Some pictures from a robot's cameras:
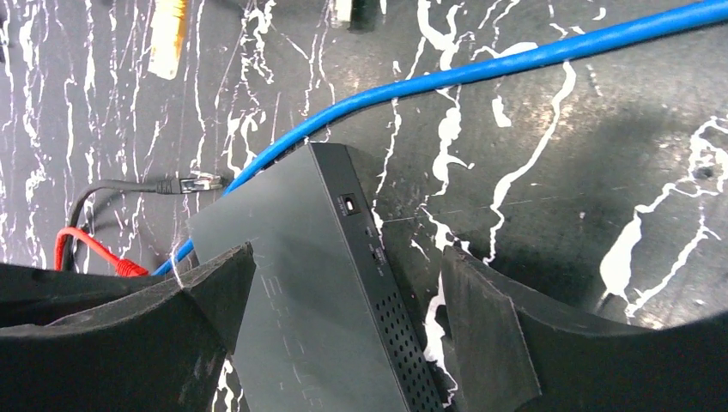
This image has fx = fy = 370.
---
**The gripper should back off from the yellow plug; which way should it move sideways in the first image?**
Right.

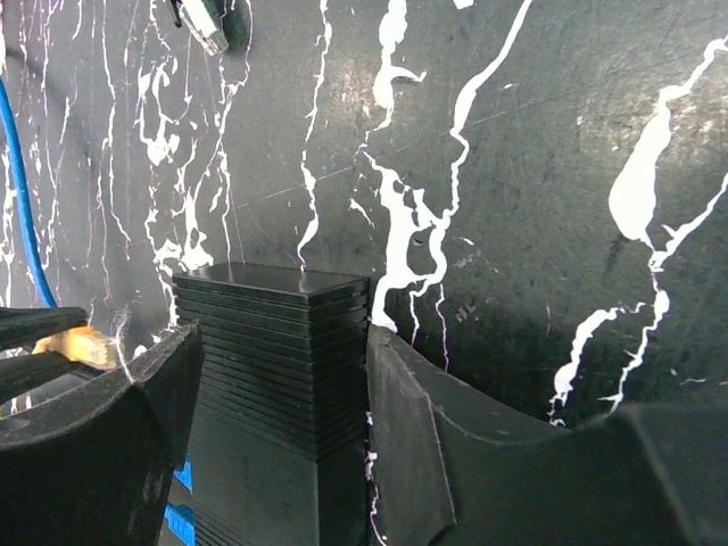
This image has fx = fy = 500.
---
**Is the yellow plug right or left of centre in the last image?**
Left.

